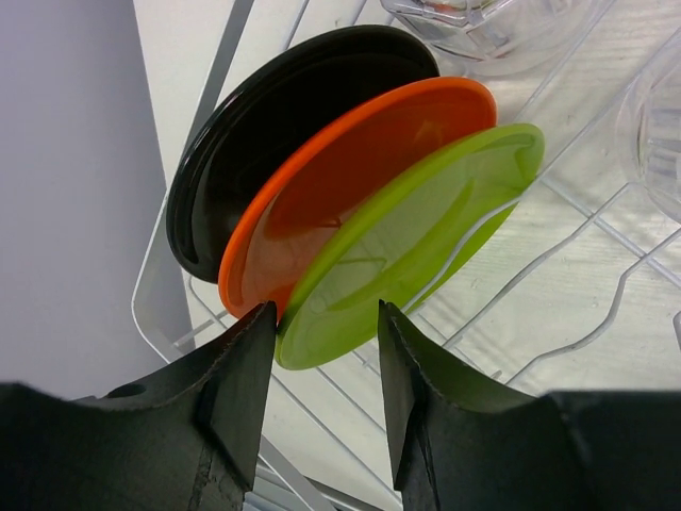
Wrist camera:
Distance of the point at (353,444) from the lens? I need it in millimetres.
361 millimetres.

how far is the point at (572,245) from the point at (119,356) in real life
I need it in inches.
15.8 inches.

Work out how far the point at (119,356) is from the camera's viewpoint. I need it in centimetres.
40.2 centimetres.

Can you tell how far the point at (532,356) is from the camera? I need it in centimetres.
25.6 centimetres.

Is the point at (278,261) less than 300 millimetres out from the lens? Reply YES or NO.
YES.

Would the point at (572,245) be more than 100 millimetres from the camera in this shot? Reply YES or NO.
YES.

